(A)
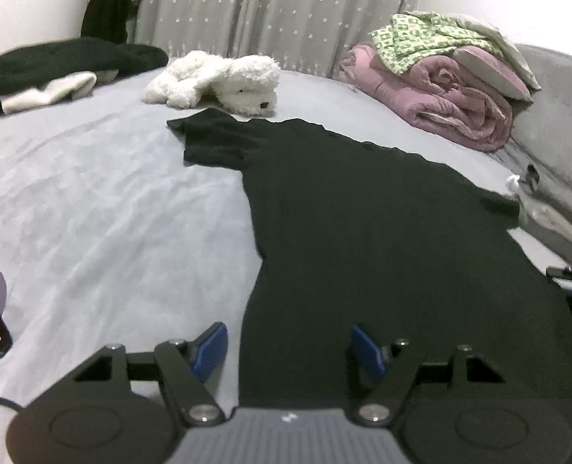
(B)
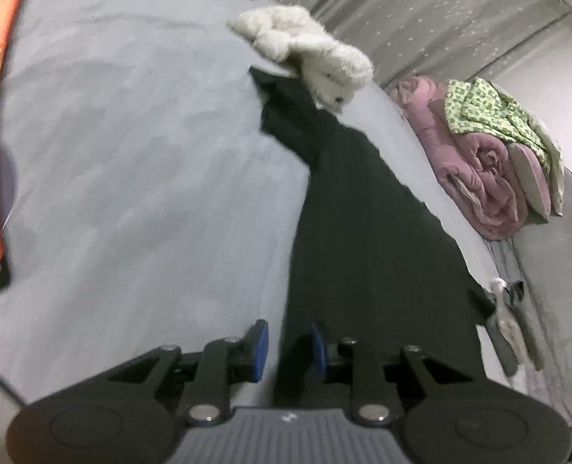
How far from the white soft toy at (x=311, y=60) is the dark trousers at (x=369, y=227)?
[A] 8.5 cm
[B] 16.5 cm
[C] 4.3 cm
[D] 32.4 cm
[D] 32.4 cm
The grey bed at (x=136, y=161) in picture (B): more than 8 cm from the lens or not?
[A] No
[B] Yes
[B] Yes
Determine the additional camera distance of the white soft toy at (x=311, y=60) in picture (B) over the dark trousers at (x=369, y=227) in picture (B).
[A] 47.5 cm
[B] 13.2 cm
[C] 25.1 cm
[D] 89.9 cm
[B] 13.2 cm
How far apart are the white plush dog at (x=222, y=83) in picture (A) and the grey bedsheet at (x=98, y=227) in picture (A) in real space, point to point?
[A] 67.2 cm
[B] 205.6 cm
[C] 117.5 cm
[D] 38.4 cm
[D] 38.4 cm
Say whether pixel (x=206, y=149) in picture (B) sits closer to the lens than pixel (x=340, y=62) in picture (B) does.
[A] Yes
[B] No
[A] Yes
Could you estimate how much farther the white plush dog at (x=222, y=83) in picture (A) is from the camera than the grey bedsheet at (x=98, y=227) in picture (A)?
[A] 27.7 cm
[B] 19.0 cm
[A] 27.7 cm
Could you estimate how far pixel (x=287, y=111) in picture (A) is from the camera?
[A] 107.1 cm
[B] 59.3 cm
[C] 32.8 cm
[B] 59.3 cm
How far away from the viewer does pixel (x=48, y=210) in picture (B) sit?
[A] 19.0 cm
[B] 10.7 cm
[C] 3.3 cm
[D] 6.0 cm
[B] 10.7 cm
